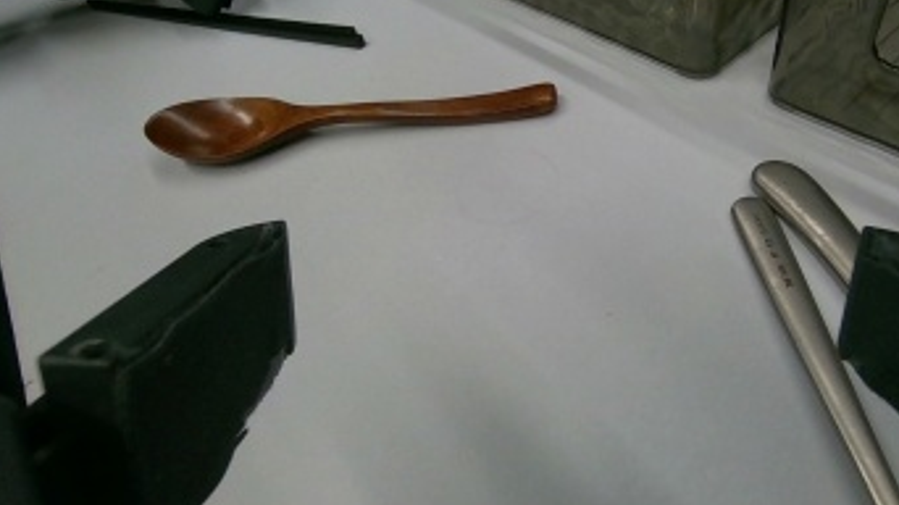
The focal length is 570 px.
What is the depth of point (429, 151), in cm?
23.8
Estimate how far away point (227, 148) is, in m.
0.246
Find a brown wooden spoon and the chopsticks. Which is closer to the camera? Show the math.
Brown wooden spoon: at (319, 122), depth: about 24.9 cm
Chopsticks: at (240, 22), depth: about 34.3 cm
Compare the depths: 24.9 < 34.3
Answer: brown wooden spoon
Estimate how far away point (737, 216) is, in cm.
18.6
